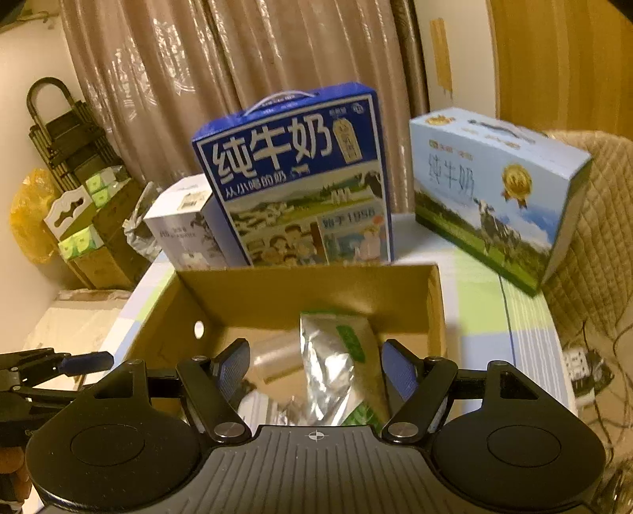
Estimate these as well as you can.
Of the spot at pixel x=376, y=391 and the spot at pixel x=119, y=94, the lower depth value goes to the spot at pixel x=376, y=391.
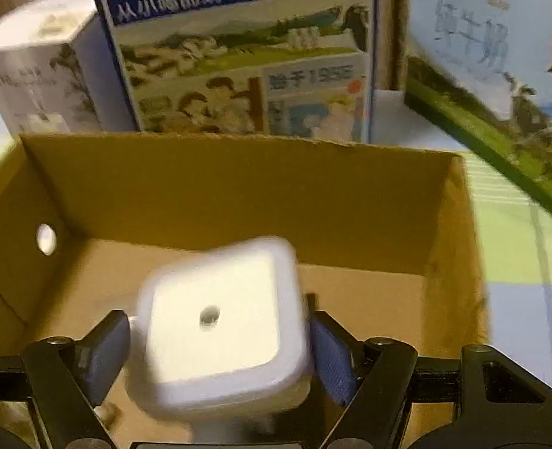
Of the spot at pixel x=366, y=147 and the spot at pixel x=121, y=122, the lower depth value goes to the spot at pixel x=366, y=147.
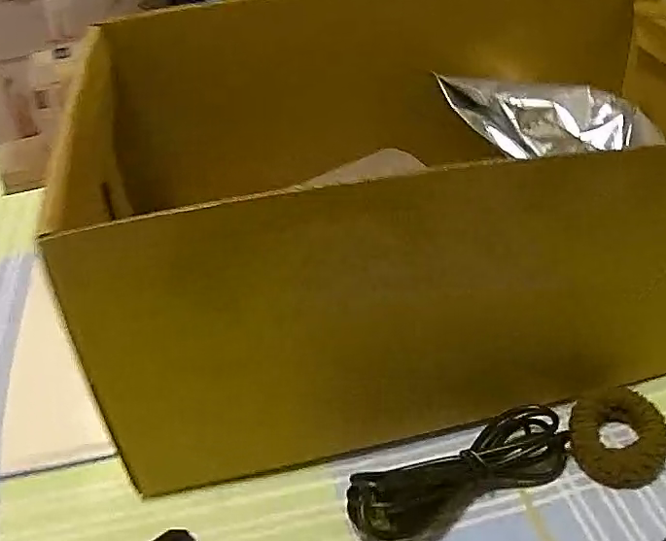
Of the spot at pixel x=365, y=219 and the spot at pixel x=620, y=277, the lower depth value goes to the spot at pixel x=365, y=219.
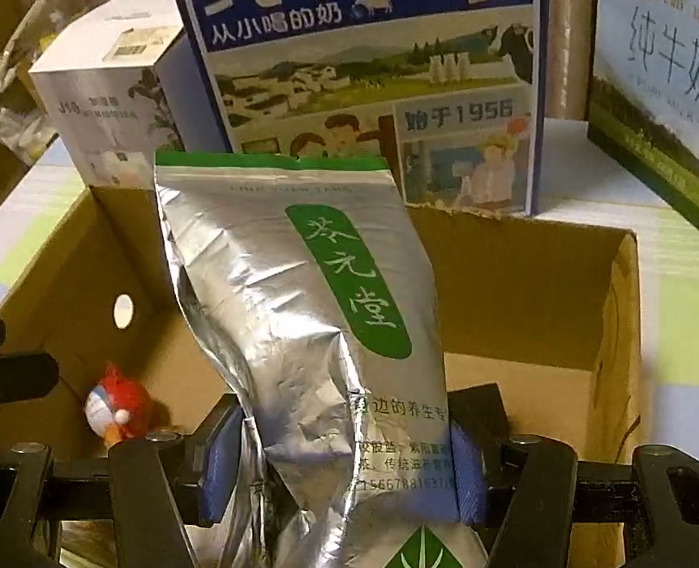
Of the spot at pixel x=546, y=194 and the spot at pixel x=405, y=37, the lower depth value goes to the spot at pixel x=405, y=37.
